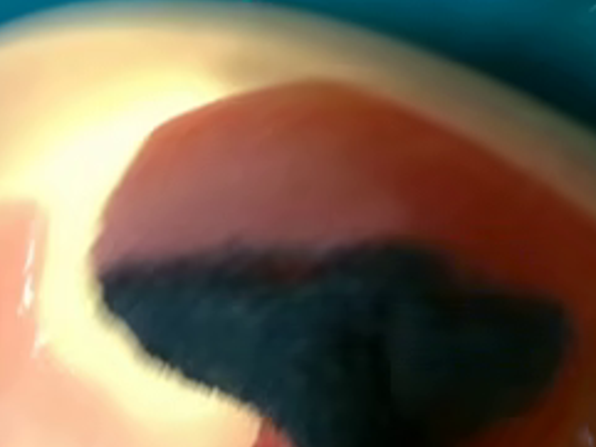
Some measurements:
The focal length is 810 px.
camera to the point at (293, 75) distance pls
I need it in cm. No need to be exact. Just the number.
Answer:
10
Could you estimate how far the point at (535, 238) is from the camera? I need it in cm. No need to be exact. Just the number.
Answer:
9
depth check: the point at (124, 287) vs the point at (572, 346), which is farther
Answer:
point at (124, 287)
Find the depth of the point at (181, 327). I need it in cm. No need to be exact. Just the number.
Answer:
12
